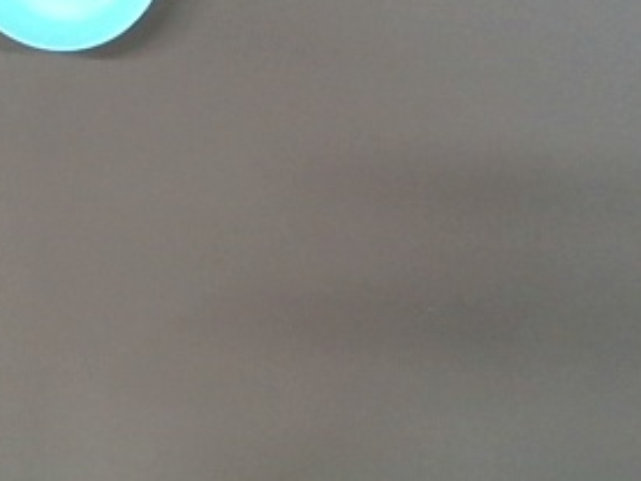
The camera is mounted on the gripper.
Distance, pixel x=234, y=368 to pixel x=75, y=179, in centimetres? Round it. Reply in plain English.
It's about 17 cm.
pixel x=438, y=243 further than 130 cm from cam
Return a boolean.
false
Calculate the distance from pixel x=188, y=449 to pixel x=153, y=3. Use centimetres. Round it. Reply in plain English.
That's roughly 31 cm.
